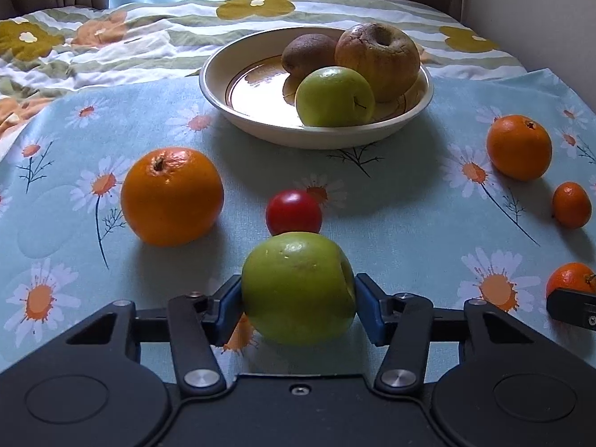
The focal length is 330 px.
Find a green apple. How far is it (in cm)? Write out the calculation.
Position in the image: (296, 279)
Edge pixels: (241, 288), (354, 288)
Size in the image = 354 - 241 = 113 px
Physical size ≈ 4.5 cm
Depth = focal length · physical size / size in the image = 330 · 4.5 / 113 = 13.1 cm
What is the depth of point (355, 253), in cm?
19.2
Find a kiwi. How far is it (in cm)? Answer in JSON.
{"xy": [309, 53], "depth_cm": 28.3}
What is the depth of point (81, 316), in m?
0.159
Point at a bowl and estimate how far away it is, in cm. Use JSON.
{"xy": [244, 81], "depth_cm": 30.1}
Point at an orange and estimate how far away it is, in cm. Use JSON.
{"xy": [172, 190], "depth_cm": 16.5}
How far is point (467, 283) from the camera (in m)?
0.177
